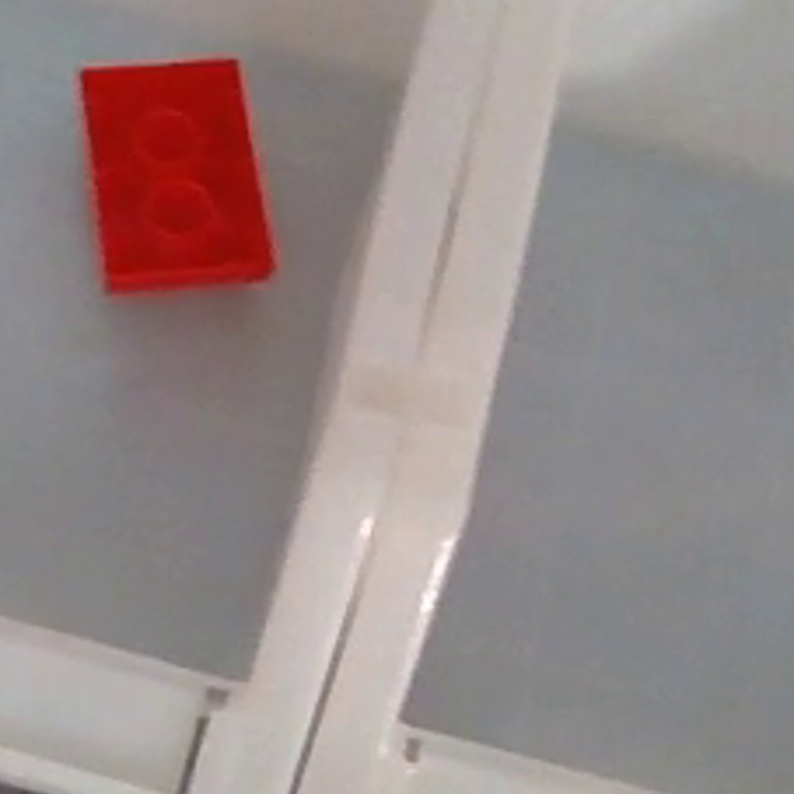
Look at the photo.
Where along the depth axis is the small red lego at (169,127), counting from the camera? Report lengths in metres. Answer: Around 0.26 m
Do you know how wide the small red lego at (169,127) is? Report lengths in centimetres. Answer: Around 3 cm
